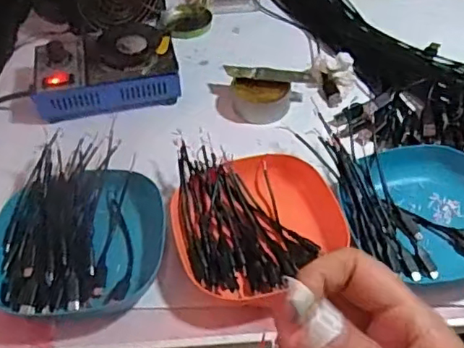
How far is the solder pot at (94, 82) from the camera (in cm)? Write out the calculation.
Edges: (30, 90), (178, 67)
Real size: about 16.2 cm
Size in pixels = sqrt((178 - 30)^2 + (90 - 67)^2) = 150 px
Focal length: about 570 px
Depth = focal length * real size / size in pixels = 570 * 16.2 / 150 = 61.6 cm
